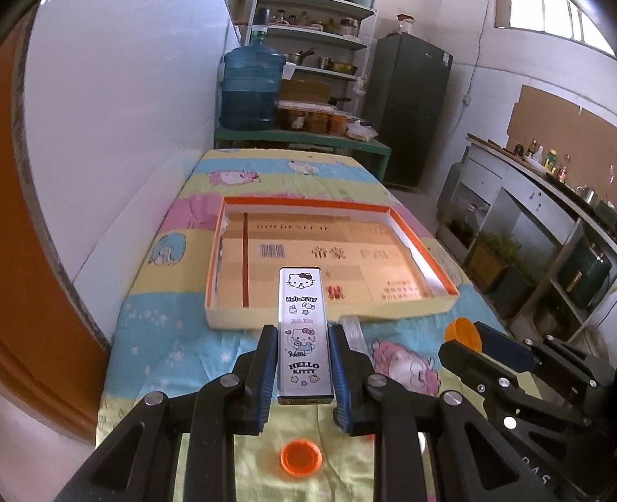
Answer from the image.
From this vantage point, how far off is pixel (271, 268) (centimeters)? About 30.5 centimeters from the camera.
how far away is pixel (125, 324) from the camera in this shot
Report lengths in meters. I'd say 0.203 meters.
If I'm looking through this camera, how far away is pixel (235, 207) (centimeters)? It's roughly 39.3 centimeters from the lens.
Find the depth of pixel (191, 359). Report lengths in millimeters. Roughly 194 millimeters from the viewpoint.
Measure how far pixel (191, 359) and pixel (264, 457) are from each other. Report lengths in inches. My estimate is 4.2 inches.
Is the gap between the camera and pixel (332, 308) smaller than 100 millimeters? no
